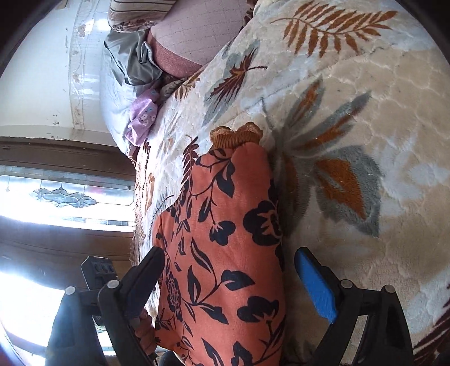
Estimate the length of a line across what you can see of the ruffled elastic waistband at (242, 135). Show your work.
Real span: about 5.1 cm
Opposite edges: (210, 140), (263, 132)
Span in the image = sqrt((263 - 210)^2 + (140 - 132)^2) = 54 px
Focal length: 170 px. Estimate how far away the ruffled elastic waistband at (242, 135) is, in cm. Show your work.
Depth = focal length * real span / span in the image = 170 * 5.1 / 54 = 16.1 cm
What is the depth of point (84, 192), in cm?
84.0
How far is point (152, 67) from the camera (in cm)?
37.1
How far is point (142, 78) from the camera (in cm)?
38.0
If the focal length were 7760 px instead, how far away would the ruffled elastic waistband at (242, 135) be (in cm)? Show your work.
Depth = focal length * real span / span in the image = 7760 * 5.1 / 54 = 732.9 cm
